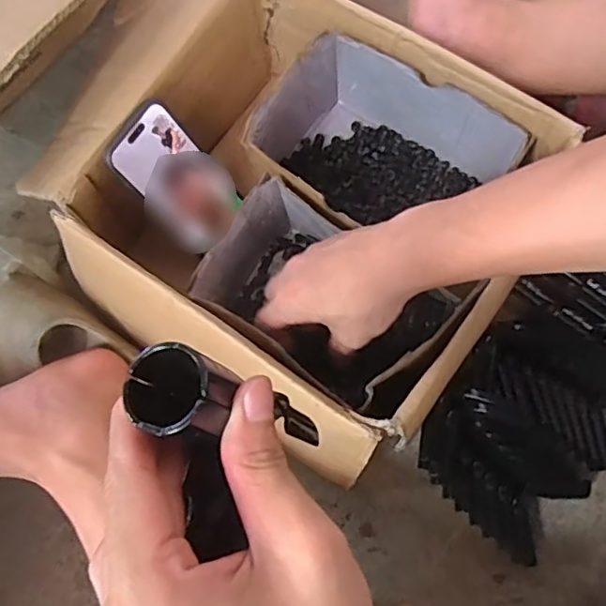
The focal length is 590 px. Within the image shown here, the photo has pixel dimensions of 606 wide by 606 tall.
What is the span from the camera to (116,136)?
1.561ft

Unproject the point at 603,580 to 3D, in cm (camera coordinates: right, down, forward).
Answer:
(24.4, 22.5, 48.3)

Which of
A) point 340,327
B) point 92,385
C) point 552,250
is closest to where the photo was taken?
point 552,250

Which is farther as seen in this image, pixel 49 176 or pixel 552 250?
pixel 49 176

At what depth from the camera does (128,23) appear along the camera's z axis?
22.13 inches

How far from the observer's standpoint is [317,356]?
49.7cm

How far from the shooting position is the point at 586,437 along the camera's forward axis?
1.611 ft

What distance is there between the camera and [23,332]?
1.590 ft

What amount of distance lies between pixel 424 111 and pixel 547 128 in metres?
0.119

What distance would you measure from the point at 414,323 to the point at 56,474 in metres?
0.301

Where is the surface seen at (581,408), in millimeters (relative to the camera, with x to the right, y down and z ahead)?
(232, 88, 495)

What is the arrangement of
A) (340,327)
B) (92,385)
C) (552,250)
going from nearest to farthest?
(552,250), (340,327), (92,385)

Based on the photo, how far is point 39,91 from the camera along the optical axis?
65.8cm

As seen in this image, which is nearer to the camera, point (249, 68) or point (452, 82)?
point (452, 82)

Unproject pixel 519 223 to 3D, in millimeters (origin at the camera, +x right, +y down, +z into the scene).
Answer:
(121, -44, 333)

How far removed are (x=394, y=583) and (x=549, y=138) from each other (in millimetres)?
386

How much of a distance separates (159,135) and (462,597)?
456 millimetres

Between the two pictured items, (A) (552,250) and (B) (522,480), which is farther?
(B) (522,480)

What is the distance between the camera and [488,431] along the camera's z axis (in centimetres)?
49.0

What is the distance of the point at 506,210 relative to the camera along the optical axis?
0.339 meters

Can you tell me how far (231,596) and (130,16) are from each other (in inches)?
21.80

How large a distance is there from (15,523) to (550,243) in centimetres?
48.4

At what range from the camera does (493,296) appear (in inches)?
16.68
